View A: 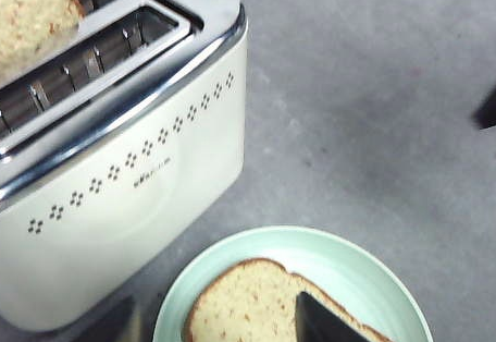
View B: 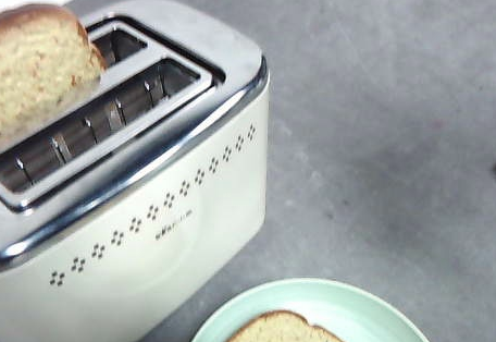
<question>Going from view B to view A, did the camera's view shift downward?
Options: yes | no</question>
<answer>yes</answer>
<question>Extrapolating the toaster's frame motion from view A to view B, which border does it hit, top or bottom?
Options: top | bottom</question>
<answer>bottom</answer>
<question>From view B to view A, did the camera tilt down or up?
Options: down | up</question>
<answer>down</answer>
